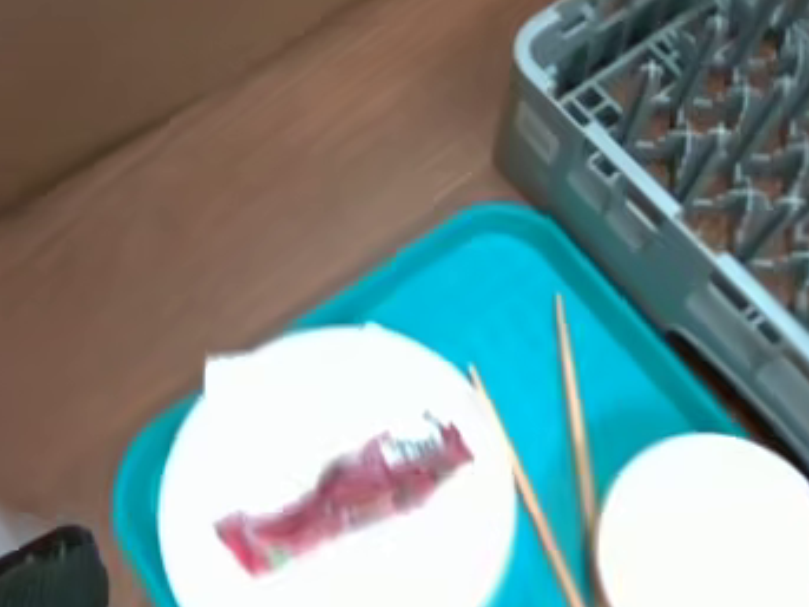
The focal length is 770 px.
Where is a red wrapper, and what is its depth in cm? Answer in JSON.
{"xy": [380, 480], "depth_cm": 39.9}
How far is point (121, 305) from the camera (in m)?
0.469
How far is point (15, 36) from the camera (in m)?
0.396
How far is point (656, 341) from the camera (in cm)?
45.6
